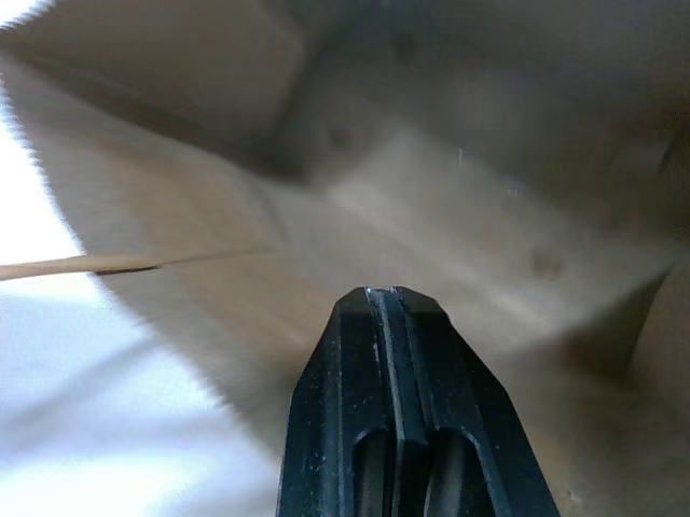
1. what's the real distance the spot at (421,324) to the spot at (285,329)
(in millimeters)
32 mm
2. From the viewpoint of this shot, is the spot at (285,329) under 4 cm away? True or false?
False
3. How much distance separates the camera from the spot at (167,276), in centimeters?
8.8 cm
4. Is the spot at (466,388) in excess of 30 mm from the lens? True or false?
True
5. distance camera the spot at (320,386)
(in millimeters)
63 mm
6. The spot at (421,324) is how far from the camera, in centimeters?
7.4 cm
